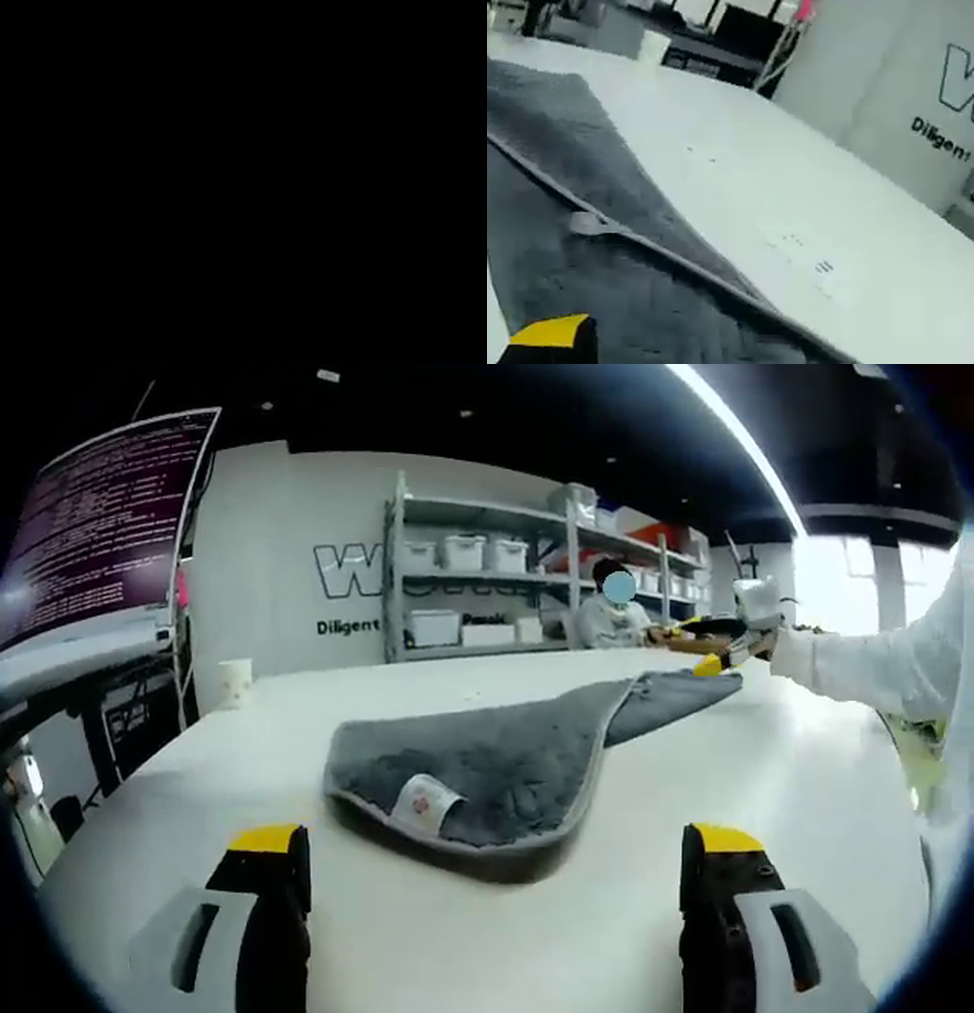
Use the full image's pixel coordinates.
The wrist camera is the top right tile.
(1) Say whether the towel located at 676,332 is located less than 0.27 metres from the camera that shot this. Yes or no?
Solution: Yes
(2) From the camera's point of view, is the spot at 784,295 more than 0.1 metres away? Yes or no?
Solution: Yes
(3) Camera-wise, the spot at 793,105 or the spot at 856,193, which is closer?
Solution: The spot at 856,193
